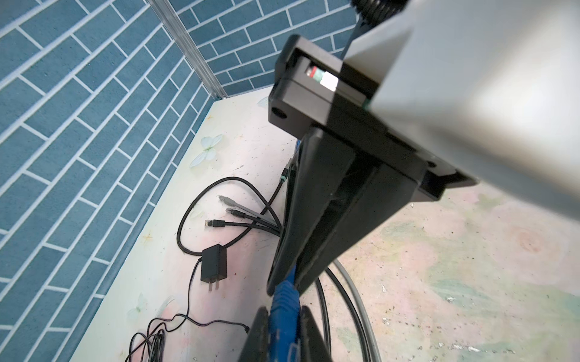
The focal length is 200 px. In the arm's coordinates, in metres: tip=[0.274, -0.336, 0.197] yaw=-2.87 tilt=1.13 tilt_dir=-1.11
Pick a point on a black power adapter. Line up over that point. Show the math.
Black power adapter: at (213, 263)
Spot straight below the gripper: (280, 315)
Error right in the picture ≈ -0.184 m
Error up in the picture ≈ 0.101 m
Picture right, in the arm's axes = (cos(yaw), sin(yaw)) = (cos(-2.87), sin(-2.87)) = (-0.963, -0.268)
Picture up, in the arm's axes = (-sin(yaw), cos(yaw)) = (0.268, -0.963)
Move = error right * picture right + error up * picture up = -0.184 * (-0.963, -0.268) + 0.101 * (0.268, -0.963) = (0.204, -0.048) m
Target = tip + move = (0.274, -0.336) + (0.204, -0.048) = (0.478, -0.384) m
Distance to move = sqrt(0.204^2 + (-0.048)^2) = 0.210 m
Lined up already (within 0.02 m)? 0.210 >= 0.02, so no
